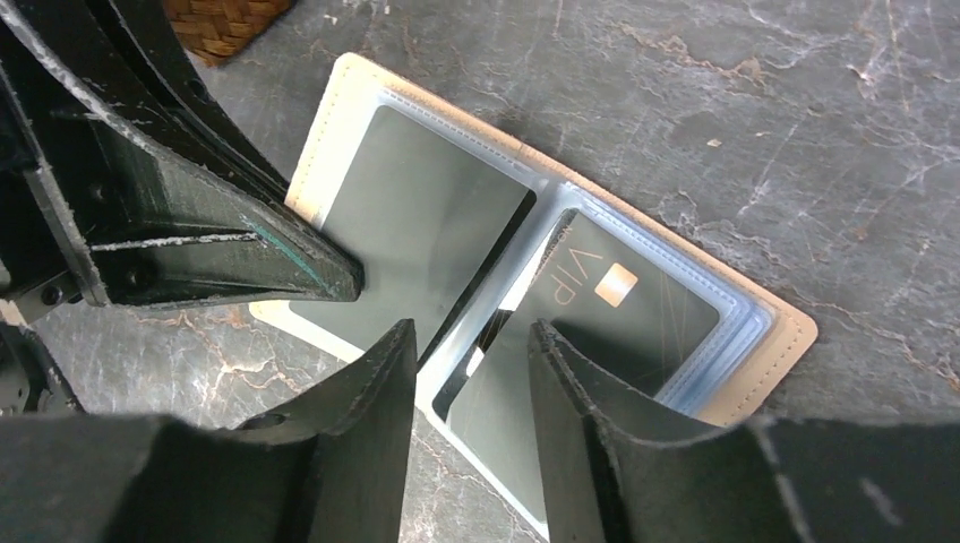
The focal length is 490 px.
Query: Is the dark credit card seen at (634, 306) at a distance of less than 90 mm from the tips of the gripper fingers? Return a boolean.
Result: True
